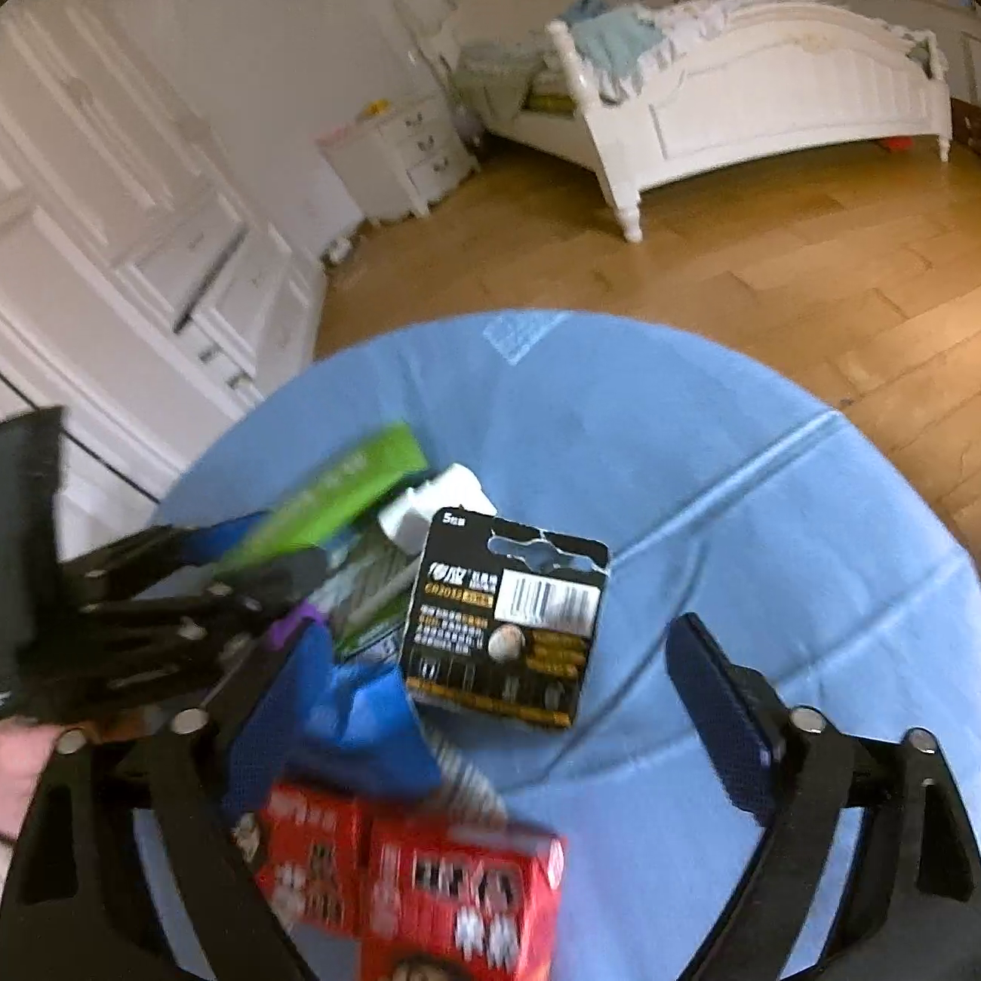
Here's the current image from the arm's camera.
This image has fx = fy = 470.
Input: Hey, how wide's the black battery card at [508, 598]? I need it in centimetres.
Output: 6.1cm.
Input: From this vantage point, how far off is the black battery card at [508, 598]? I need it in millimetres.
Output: 148mm.
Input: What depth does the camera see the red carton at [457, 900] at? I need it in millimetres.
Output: 89mm.
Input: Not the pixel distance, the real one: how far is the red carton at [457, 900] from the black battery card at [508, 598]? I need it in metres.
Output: 0.095m.
